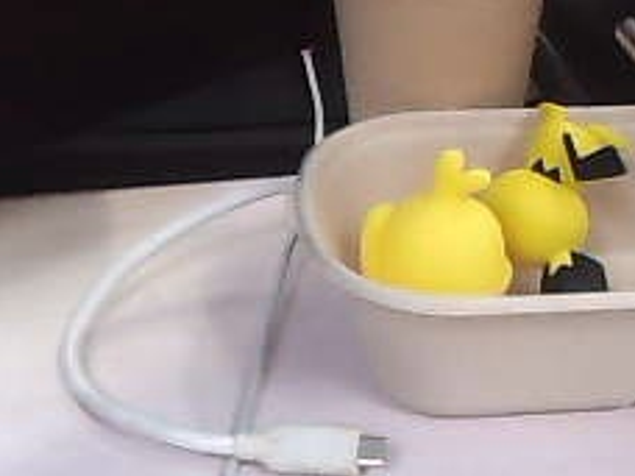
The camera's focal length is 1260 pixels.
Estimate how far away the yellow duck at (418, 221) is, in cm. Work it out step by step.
True size ≈ 3.7 cm
Edge pixels: (366, 221), (497, 221)
Size in the image = 497 - 366 = 131 px
Depth = focal length · true size / size in the image = 1260 · 3.7 / 131 = 35.6 cm
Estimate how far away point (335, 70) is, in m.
0.503
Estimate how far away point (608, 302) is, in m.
0.305
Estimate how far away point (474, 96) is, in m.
0.394
